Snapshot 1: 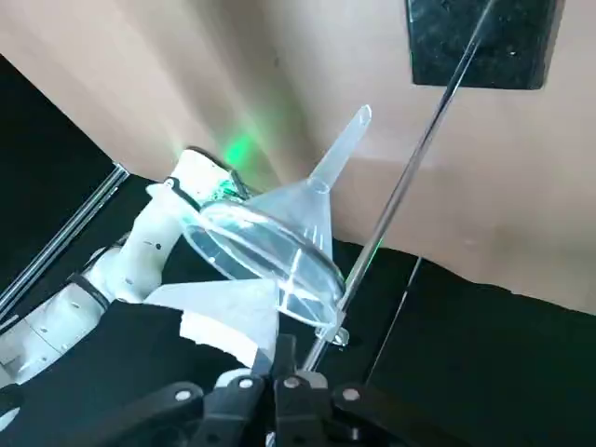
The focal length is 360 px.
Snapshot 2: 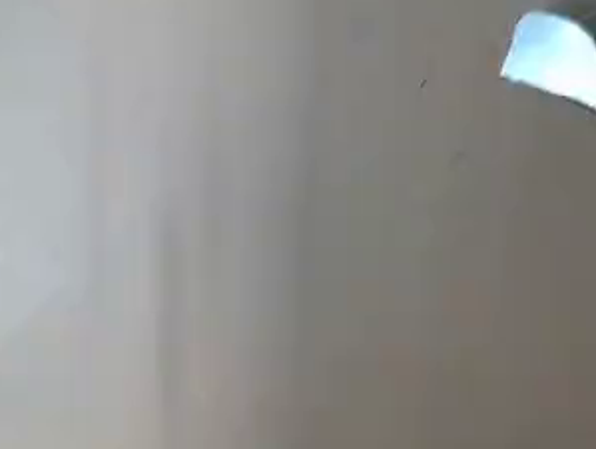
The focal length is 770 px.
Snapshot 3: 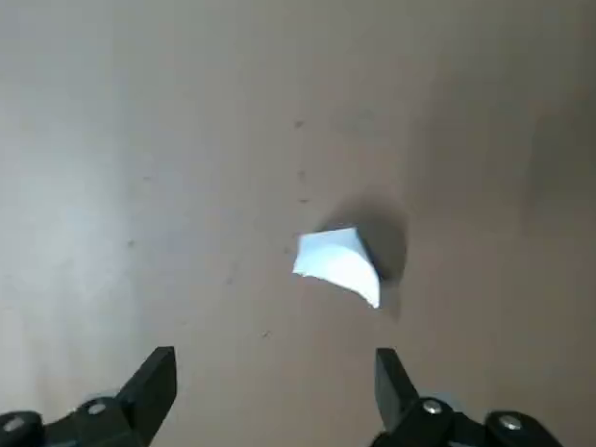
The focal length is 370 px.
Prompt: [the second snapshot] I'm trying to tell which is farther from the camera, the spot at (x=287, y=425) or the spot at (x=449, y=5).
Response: the spot at (x=287, y=425)

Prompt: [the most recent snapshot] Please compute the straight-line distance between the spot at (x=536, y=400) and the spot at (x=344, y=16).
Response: about 343 millimeters

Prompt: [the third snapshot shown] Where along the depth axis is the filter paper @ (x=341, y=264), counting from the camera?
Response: about 278 millimeters

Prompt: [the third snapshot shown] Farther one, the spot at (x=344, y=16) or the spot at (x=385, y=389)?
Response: the spot at (x=344, y=16)

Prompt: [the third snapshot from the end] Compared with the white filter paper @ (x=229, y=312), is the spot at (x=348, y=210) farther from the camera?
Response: yes

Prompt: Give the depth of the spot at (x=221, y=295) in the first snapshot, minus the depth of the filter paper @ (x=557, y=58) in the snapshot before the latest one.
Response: -337 millimeters

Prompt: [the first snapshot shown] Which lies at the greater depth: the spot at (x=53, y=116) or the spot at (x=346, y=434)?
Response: the spot at (x=53, y=116)

